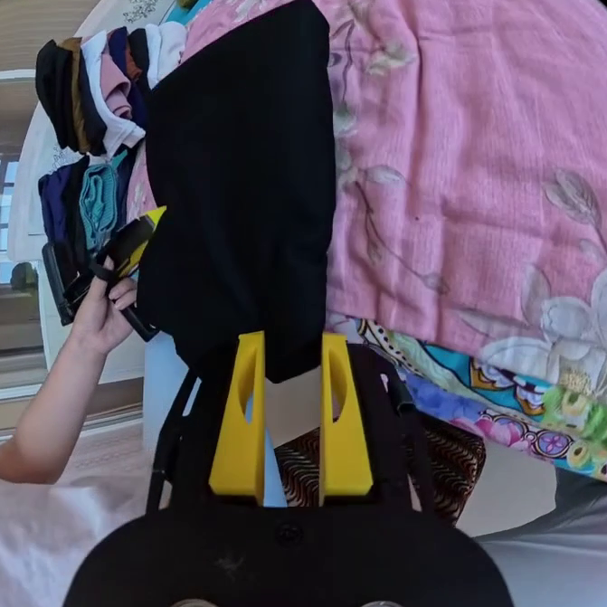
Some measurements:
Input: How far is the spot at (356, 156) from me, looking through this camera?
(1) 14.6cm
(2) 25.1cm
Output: (1) 14.6cm
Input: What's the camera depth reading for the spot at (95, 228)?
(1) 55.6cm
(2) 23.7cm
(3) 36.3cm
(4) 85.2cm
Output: (1) 55.6cm
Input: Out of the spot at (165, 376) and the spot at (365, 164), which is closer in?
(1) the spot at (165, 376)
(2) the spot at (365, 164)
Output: (2) the spot at (365, 164)
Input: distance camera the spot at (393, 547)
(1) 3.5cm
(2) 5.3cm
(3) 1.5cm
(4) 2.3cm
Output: (1) 3.5cm
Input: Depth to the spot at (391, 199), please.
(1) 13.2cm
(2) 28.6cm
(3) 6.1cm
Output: (1) 13.2cm
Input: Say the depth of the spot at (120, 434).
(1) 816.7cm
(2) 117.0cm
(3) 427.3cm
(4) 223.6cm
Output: (2) 117.0cm
